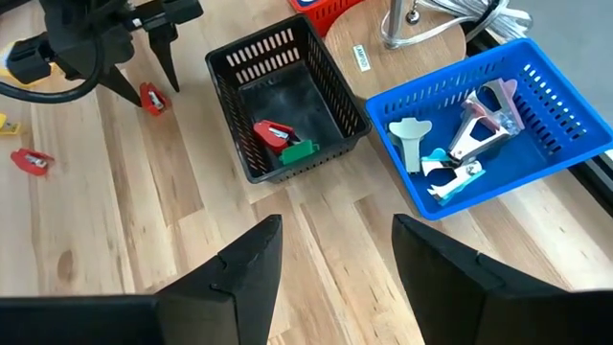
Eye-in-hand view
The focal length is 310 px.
The blue basket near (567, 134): how far in front of the fingers, along the direction the hand points? Measure in mm. Roughly is fine.
Answer: 152 mm
Say whether the arm needs to shift left or right to align with the blue basket.
Answer: right
